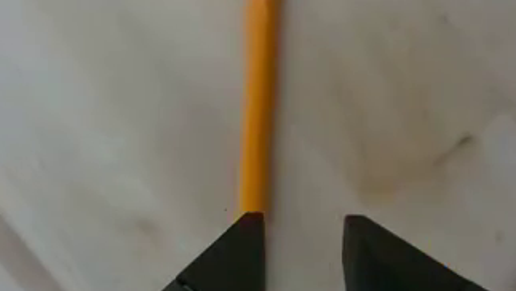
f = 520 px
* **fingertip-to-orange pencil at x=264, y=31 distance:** 6 centimeters
